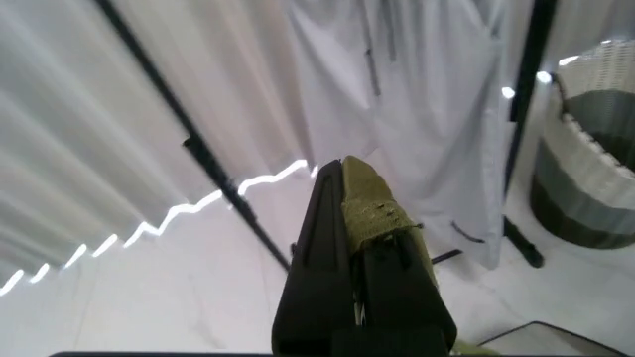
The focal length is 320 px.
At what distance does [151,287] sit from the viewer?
133.8cm

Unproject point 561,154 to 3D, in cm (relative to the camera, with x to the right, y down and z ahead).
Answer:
(62.0, -6.5, 80.6)

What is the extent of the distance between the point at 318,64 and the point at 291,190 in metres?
0.907

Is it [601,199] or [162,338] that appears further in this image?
[162,338]

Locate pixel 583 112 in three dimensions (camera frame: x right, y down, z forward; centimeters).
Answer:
(86.2, -21.6, 102.4)

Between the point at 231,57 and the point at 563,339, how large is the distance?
120.3 centimetres

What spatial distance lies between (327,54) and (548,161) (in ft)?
2.371

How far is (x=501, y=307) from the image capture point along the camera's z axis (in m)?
0.938

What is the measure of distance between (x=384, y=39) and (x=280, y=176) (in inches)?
41.99

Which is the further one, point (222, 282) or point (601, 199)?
point (222, 282)

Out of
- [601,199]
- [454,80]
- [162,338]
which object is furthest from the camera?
[162,338]

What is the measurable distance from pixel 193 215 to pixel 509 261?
4.267 ft

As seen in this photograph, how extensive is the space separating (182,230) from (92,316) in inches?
18.97

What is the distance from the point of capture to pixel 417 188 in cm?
75.2

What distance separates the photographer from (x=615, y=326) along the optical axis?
33.06 inches

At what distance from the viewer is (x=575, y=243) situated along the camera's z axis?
38.45 inches

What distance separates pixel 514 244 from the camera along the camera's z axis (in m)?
1.036

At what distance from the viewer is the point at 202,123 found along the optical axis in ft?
4.210

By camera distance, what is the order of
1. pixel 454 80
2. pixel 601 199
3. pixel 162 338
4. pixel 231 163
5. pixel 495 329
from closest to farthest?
pixel 454 80 → pixel 601 199 → pixel 495 329 → pixel 162 338 → pixel 231 163

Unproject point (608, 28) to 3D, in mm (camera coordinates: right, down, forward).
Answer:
(1279, -662, 1394)

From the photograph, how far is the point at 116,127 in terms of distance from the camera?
1.200 m

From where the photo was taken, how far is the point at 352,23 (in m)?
0.525

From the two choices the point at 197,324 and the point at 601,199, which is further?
the point at 197,324
